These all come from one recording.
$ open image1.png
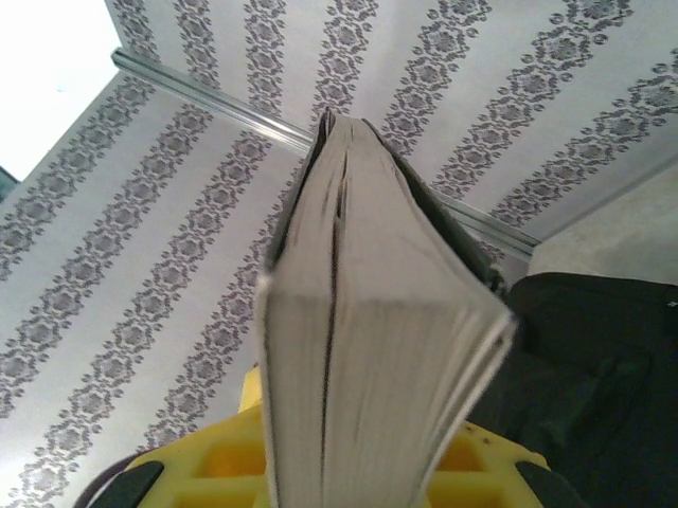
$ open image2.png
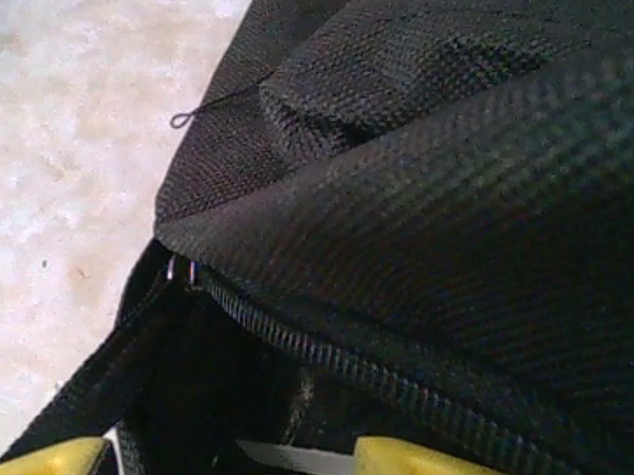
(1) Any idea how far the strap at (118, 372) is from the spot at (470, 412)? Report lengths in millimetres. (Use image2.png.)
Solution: The segment joining the strap at (118, 372) and the spot at (470, 412) has a length of 56 millimeters.
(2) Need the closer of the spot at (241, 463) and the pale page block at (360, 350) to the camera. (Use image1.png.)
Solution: Checking the spot at (241, 463) against the pale page block at (360, 350), the one with less depth is the pale page block at (360, 350).
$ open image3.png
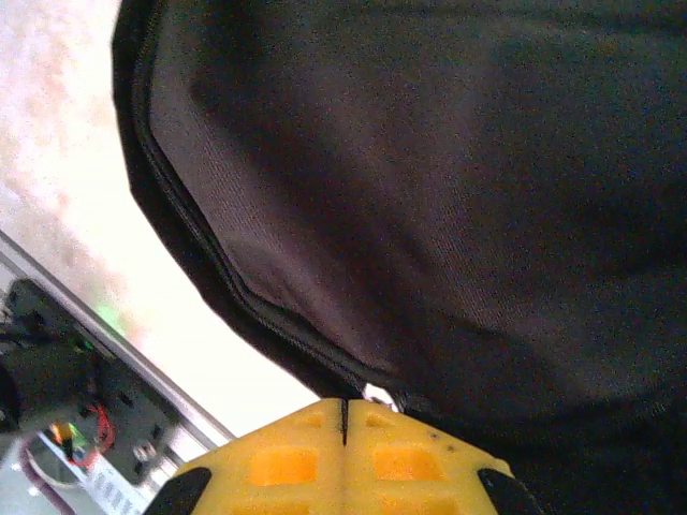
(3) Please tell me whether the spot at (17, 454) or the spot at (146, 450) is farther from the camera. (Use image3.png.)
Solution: Between the spot at (17, 454) and the spot at (146, 450), the one lying at greater depth is the spot at (17, 454).
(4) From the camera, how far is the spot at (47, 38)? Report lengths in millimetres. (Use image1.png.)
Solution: The distance between the lens and the spot at (47, 38) is 800 millimeters.
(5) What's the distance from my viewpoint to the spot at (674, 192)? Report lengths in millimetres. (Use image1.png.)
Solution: The spot at (674, 192) lies at roughly 512 millimeters from the camera.
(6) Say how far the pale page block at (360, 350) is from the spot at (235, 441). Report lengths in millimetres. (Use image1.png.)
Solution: The estimated distance from the spot at (235, 441) to the pale page block at (360, 350) is 36 millimeters.
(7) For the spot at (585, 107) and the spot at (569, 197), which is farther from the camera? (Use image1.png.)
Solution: Between the spot at (585, 107) and the spot at (569, 197), the object deeper in the scene is the spot at (569, 197).
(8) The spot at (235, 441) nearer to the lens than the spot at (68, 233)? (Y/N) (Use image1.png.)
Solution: Y
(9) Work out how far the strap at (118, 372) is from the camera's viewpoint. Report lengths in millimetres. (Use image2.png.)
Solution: The depth of the strap at (118, 372) is 107 millimeters.
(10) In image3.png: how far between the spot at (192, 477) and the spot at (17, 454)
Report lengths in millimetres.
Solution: The 3D distance between the spot at (192, 477) and the spot at (17, 454) comes to 431 millimeters.
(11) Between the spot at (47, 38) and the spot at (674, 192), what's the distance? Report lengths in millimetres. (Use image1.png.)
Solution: Going straight from the spot at (47, 38) to the spot at (674, 192) covers 1081 millimeters.
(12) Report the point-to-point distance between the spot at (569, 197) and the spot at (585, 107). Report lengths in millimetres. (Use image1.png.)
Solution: The real-world distance between the spot at (569, 197) and the spot at (585, 107) is approximately 195 millimeters.
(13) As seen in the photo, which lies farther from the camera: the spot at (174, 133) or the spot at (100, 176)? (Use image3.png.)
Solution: Looking at the spot at (174, 133) and the spot at (100, 176), the one further back is the spot at (100, 176).
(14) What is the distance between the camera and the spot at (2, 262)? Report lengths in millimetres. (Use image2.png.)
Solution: The spot at (2, 262) sits 252 millimeters from the camera.
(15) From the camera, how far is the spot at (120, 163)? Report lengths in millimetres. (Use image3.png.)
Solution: From where the picture was taken, the spot at (120, 163) is about 323 millimeters away.
